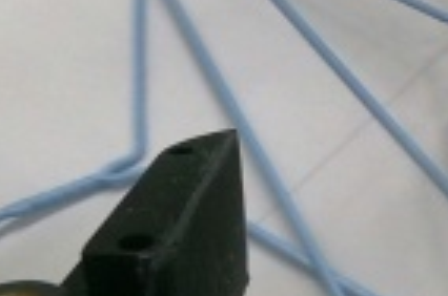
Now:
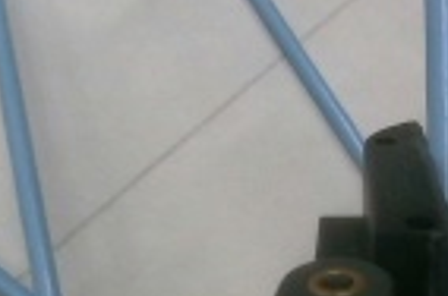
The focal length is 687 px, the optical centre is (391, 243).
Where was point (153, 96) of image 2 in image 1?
[307, 139]
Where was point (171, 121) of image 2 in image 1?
[319, 151]
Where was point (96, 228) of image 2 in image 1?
[287, 203]
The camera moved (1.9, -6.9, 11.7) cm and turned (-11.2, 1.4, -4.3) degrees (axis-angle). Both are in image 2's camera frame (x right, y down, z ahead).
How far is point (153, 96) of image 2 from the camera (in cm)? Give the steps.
Match in image 1: (307, 139)
Lens distortion: small
With the camera's turn undone = (307, 139) rotated by (11.2, -1.4, 4.3) degrees = (299, -12)
Shift in x = 299 - 153 = 146 px
Pixels from centre = 299 - 391 = -92 px
Depth = (focal length * move right - pixels from centre * move ahead) / shift = (687 * 1.9 - (-92) * 11.7) / 146 = (1305.3 - (-1076.4)) / 146 = 2381.7 / 146 = 16.3 cm
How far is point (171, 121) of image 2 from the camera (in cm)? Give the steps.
Match in image 1: (319, 151)
Lens distortion: small
With the camera's turn undone = (319, 151) rotated by (11.2, -1.4, 4.3) degrees = (311, 2)
Shift in x = 311 - 171 = 140 px
Pixels from centre = 311 - 391 = -80 px
Depth = (focal length * move right - pixels from centre * move ahead) / shift = (687 * 1.9 - (-80) * 11.7) / 140 = (1305.3 - (-936)) / 140 = 2241.3 / 140 = 16.0 cm
